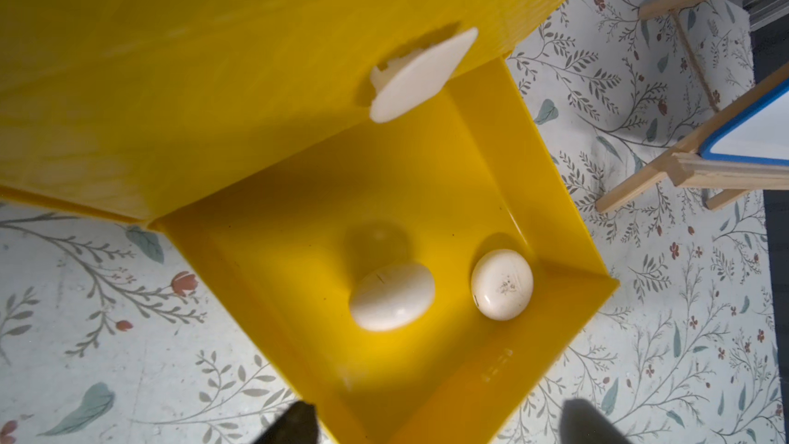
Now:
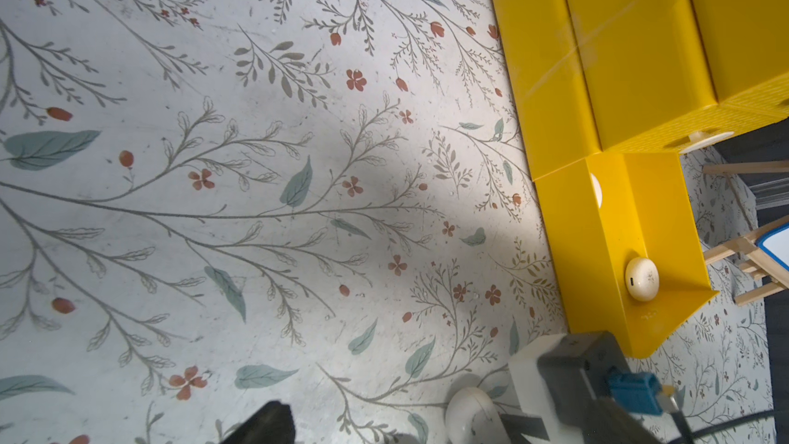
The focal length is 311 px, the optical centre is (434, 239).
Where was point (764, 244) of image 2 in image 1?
[713, 151]
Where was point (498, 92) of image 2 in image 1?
hidden
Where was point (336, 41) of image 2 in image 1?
out of view
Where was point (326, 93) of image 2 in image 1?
out of view
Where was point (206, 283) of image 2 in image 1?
out of view
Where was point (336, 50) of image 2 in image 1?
out of view
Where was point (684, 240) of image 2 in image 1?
[557, 204]
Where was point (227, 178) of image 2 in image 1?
out of view
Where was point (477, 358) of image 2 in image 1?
out of view
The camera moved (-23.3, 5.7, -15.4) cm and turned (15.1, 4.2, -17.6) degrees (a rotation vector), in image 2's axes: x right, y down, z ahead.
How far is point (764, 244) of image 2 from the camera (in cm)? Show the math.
Match in image 1: (713, 151)
Lens distortion: small
Corrected for the turn = (713, 151) rotated by (-15.1, -4.2, 17.6) degrees = (674, 315)
Disparity in x = 674 - 764 = -90 px
Pixels from centre = 674 - 434 = 240 px
Depth = (focal length * move right - pixels from centre * move ahead) / disparity = (311 * (-23.3) - 240 * (-15.4)) / (-90) = (-7246.3 - (-3696)) / (-90) = -3550.3 / (-90) = 39.4 cm
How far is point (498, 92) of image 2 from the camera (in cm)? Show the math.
Match in image 1: hidden, so can't triangulate
Depth by eye ~ 31.5 cm
